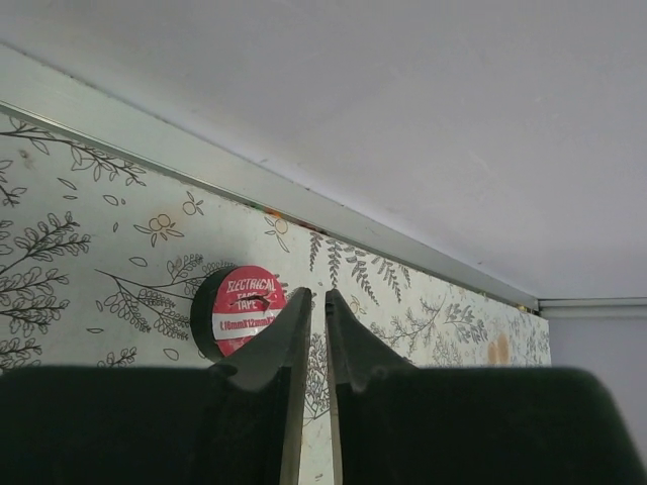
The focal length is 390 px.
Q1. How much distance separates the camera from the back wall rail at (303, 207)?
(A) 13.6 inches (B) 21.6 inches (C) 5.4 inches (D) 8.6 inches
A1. D

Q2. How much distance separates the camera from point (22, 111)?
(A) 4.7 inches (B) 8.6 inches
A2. A

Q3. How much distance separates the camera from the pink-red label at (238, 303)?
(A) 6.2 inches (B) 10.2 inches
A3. A

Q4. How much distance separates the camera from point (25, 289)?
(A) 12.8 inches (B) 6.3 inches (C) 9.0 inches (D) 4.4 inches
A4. D

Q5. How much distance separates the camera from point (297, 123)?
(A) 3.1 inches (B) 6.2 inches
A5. B

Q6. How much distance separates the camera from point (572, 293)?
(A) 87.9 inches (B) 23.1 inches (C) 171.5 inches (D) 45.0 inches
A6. B

